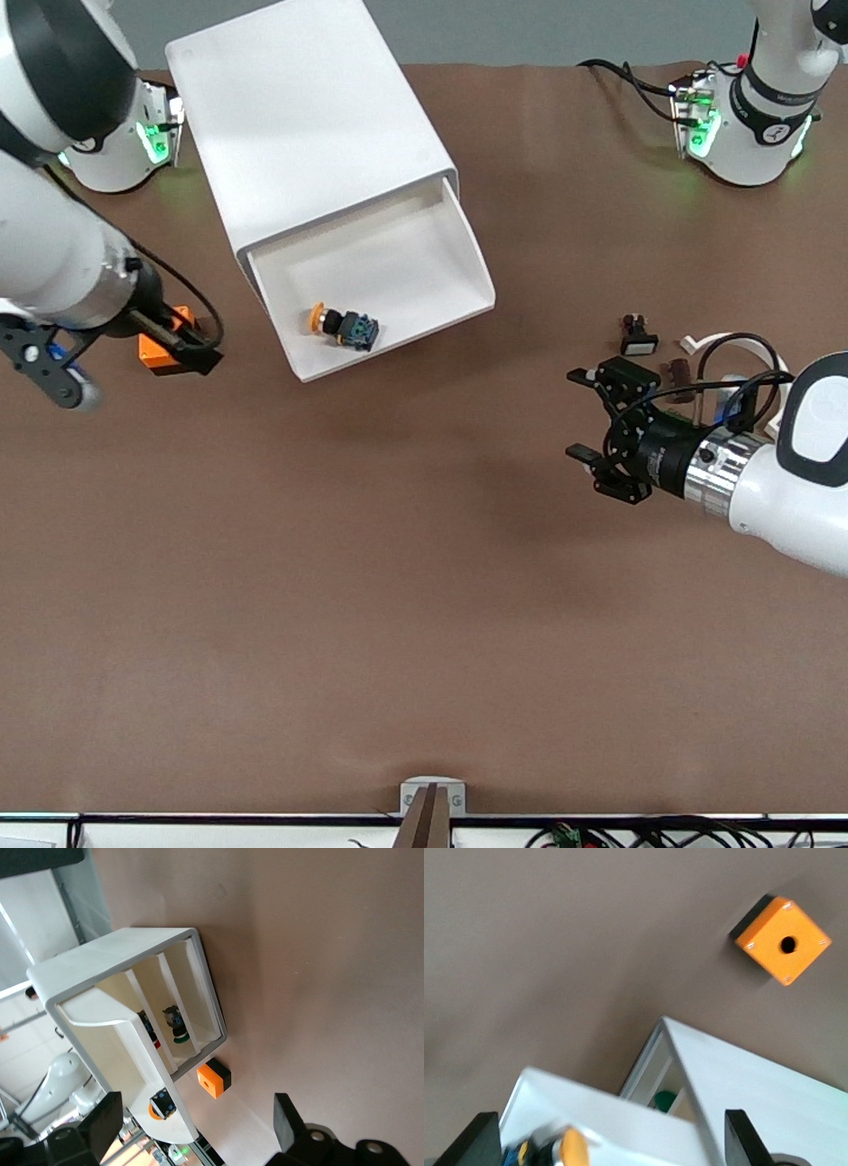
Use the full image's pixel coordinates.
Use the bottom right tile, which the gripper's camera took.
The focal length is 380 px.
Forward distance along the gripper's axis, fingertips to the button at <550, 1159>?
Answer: 11.8 cm
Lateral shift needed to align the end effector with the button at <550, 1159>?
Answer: Left: 5.5 cm
